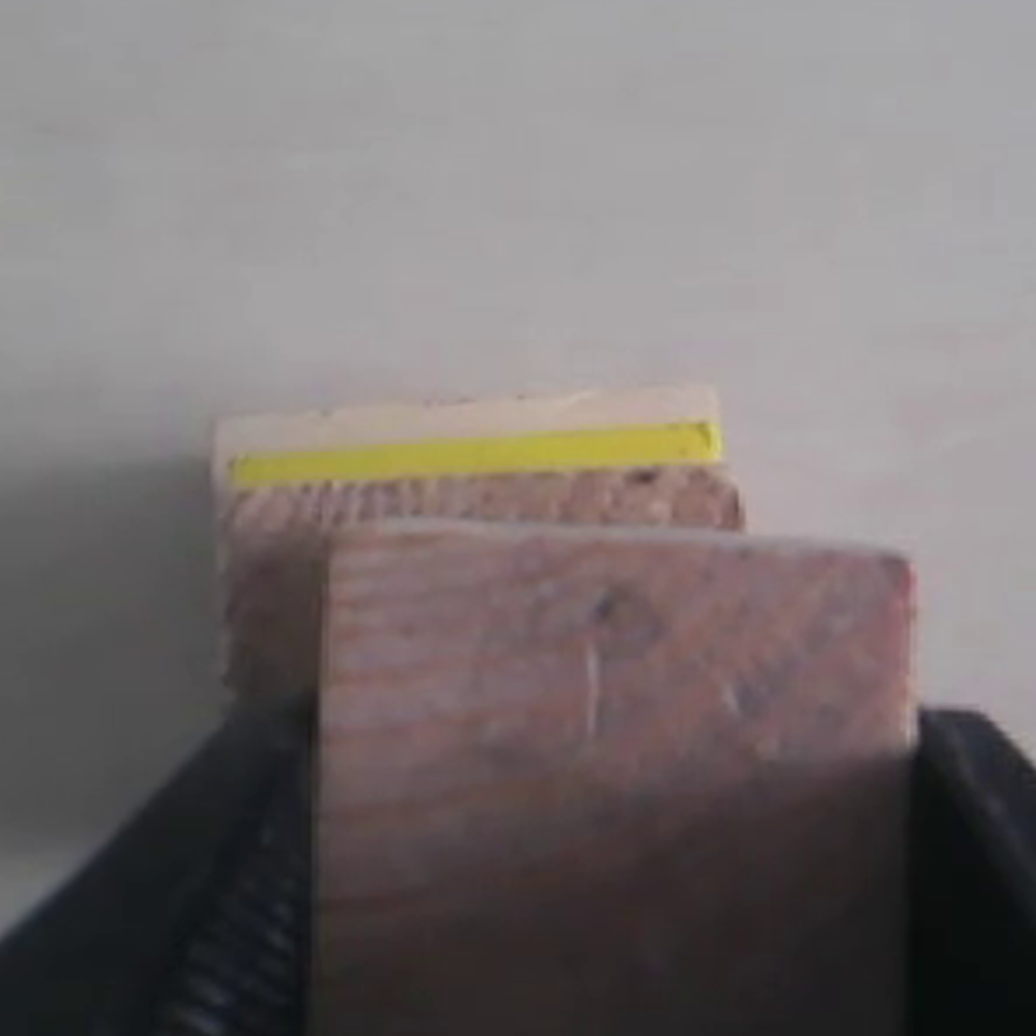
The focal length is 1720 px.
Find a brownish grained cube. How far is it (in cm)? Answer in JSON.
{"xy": [621, 747], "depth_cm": 10.8}
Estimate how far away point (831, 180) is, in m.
0.35
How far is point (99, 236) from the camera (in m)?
0.34
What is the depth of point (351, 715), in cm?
10.8
